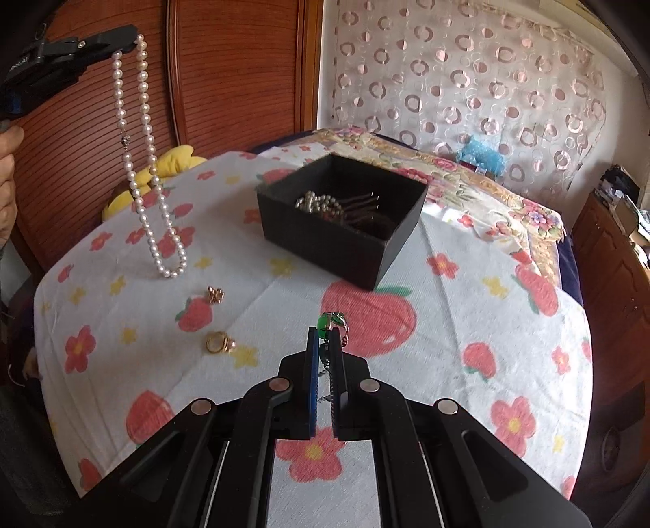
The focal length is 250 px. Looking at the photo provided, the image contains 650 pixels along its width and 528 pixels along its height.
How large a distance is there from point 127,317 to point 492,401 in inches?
12.88

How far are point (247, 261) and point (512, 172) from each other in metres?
2.063

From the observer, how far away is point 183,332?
180 millimetres

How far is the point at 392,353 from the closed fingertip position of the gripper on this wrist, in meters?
0.073

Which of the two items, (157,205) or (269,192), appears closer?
(269,192)

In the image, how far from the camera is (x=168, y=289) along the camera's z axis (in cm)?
20.9

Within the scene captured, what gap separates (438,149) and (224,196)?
196.8cm

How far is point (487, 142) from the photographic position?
4.683 ft

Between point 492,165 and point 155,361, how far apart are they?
2070mm

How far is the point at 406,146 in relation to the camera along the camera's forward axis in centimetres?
125.1

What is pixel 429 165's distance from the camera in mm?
1115

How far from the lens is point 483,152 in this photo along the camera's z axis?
57.42 inches

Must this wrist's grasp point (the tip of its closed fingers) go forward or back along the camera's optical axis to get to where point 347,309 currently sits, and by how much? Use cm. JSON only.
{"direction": "forward", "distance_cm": 7.4}

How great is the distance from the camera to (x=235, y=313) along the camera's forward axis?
0.196 metres

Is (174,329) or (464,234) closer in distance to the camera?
(174,329)

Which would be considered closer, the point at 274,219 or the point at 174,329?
the point at 174,329

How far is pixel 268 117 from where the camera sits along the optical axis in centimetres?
104.5

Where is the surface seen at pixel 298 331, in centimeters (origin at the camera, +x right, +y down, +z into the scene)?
(-1.9, 4.4, 18.7)

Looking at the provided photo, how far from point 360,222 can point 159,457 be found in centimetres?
24.4

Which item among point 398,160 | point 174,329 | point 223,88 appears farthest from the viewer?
point 398,160

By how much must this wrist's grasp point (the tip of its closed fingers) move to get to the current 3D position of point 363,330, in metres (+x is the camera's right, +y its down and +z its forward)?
(0.030, 0.007, 0.061)

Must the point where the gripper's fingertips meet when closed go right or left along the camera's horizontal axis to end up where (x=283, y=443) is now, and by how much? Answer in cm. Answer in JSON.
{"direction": "left", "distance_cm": 2.7}

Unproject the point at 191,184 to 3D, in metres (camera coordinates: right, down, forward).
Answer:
(-0.217, -0.147, 0.351)

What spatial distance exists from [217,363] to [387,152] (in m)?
1.315

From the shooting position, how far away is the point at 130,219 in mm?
292

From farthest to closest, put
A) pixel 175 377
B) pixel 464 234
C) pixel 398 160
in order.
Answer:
pixel 398 160 → pixel 464 234 → pixel 175 377

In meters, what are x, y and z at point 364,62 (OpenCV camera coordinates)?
(0.333, -1.749, 1.498)
